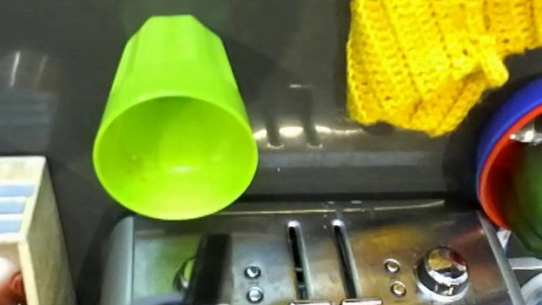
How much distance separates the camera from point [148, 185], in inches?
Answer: Somewhere near 14.8 inches.
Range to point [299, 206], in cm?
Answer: I'd say 48.6 centimeters.
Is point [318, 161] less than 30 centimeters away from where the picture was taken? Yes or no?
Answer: No
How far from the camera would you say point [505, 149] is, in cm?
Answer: Point [505, 149] sits about 47.4 centimeters away.
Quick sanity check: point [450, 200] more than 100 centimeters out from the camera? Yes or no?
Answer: No
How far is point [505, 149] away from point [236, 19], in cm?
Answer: ~22.2 centimeters
